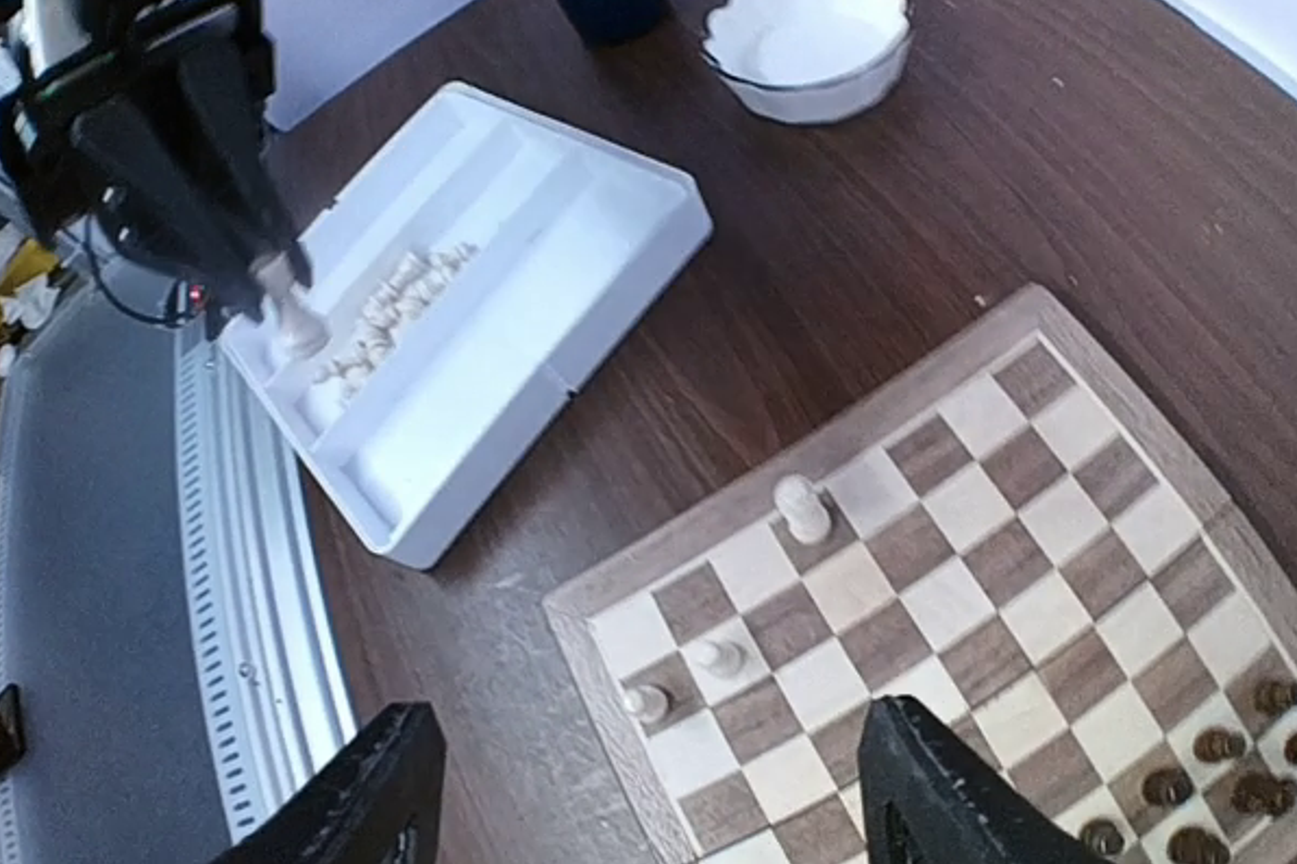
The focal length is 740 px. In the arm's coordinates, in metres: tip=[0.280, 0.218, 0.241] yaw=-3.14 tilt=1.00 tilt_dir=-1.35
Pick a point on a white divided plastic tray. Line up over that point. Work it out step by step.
White divided plastic tray: at (582, 225)
Going straight down, the gripper lands at: (819, 746)
Error right in the picture ≈ -0.118 m
Error up in the picture ≈ 0.316 m
Picture right, in the arm's axes = (cos(yaw), sin(yaw)) = (cos(-3.14), sin(-3.14)) = (-1.000, -0.002)
Picture up, in the arm's axes = (-sin(yaw), cos(yaw)) = (0.002, -1.000)
Move = error right × picture right + error up × picture up = -0.118 × (-1.000, -0.002) + 0.316 × (0.002, -1.000) = (0.119, -0.316) m
Goal = tip + move = (0.280, 0.218) + (0.119, -0.316) = (0.399, -0.098) m
Distance to move = √(0.119² + (-0.316)²) = 0.338 m
Lined up already (within 0.02 m)? 0.338 ≥ 0.02, so no
